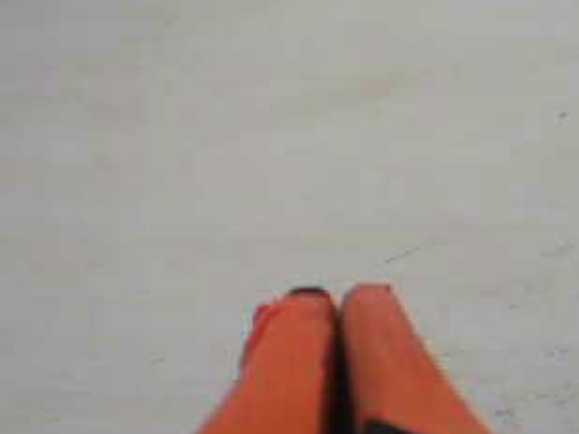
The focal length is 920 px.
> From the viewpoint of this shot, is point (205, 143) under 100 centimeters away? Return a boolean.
true
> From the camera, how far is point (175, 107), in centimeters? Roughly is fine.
approx. 53 centimeters
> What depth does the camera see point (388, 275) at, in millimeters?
approx. 403 millimeters
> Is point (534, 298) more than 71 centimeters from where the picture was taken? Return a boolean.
false
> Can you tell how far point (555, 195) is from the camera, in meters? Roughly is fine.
approx. 0.43 meters
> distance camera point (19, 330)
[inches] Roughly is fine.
approx. 16 inches
